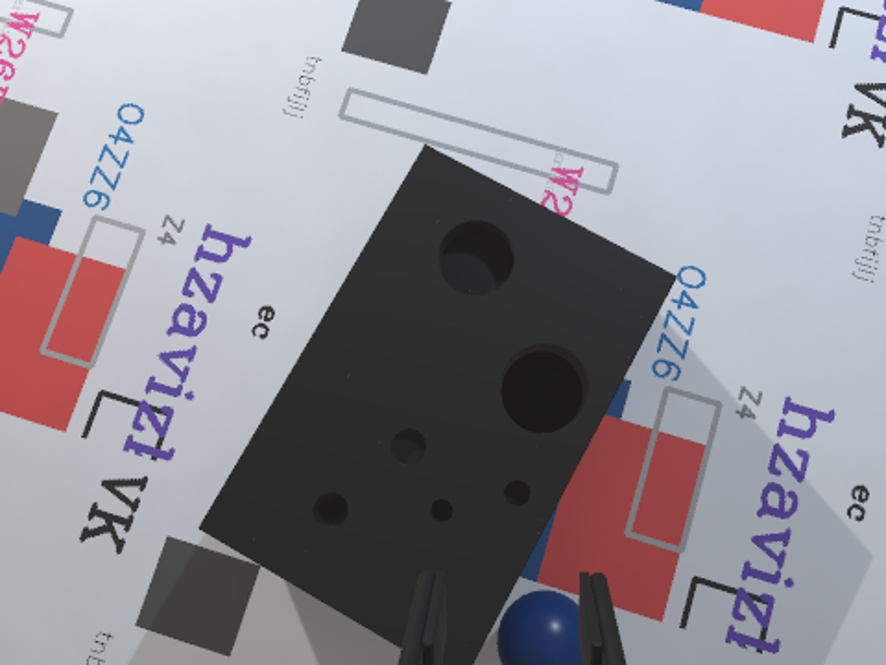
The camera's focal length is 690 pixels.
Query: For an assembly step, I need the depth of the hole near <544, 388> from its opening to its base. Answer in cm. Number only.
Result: 2.8
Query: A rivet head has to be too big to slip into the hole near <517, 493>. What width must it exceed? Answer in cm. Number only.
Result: 1.0
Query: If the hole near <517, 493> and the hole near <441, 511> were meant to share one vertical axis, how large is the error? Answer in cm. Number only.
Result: 2.9
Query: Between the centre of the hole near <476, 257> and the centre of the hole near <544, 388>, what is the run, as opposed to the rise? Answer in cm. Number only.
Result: 5.8
